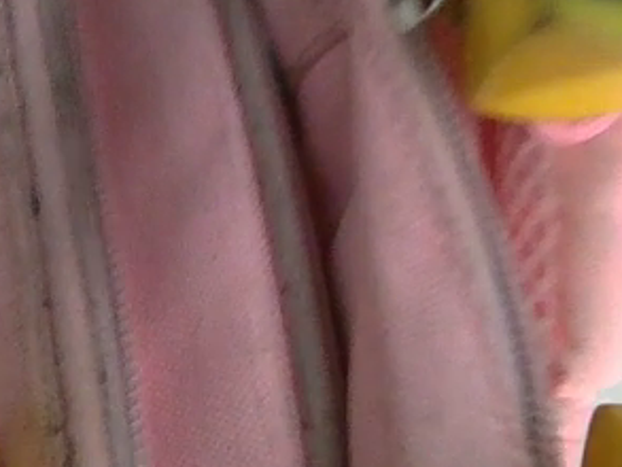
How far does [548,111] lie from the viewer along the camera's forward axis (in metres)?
0.108

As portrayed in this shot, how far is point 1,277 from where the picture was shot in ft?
0.331

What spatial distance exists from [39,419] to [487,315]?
5.1 cm

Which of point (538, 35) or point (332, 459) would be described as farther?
point (332, 459)

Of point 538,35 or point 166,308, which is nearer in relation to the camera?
point 538,35

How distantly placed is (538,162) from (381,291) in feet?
0.138

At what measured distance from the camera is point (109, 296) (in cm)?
10.1

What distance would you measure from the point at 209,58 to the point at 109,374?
0.148 feet

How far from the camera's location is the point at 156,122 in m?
0.113

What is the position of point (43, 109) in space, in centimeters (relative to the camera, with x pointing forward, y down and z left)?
(10.3, -1.6, 3.4)

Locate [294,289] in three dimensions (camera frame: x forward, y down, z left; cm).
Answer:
(10.6, 0.7, 0.2)

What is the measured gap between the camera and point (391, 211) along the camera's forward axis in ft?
0.317

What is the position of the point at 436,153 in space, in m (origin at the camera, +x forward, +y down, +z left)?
(0.095, -0.009, -0.014)

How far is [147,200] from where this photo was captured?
0.110m

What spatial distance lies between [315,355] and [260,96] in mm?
35

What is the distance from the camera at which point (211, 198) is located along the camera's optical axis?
0.110 metres

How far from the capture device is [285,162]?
11.2 centimetres

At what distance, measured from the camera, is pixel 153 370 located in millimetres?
104
